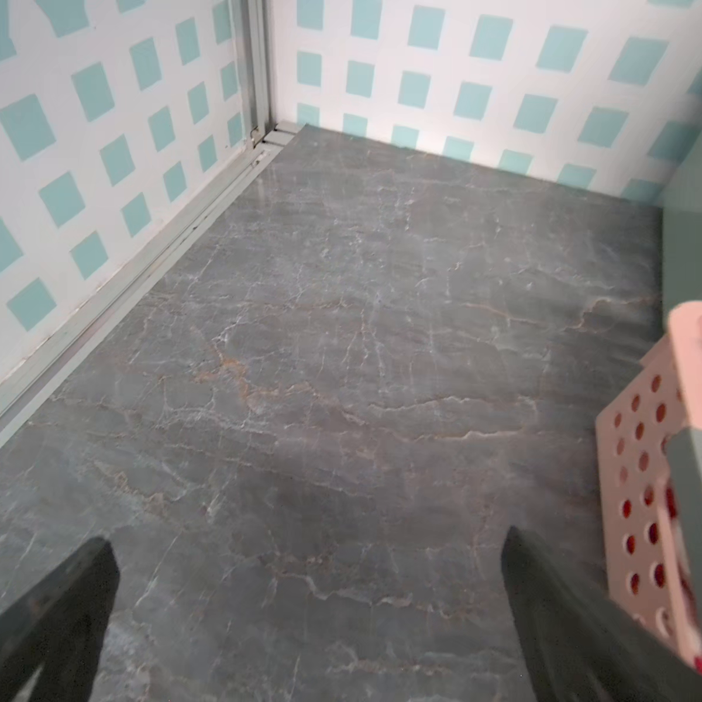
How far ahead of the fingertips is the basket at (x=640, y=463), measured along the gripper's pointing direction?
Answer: I'd say 6.9 cm.
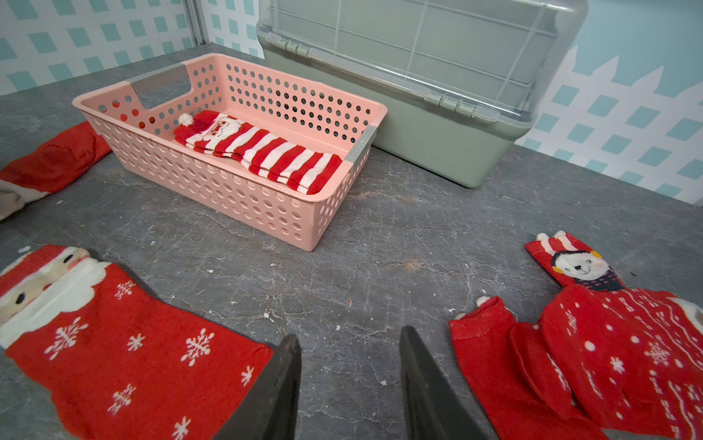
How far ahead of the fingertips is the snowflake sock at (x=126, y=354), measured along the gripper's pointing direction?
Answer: I'd say 5.7 cm.
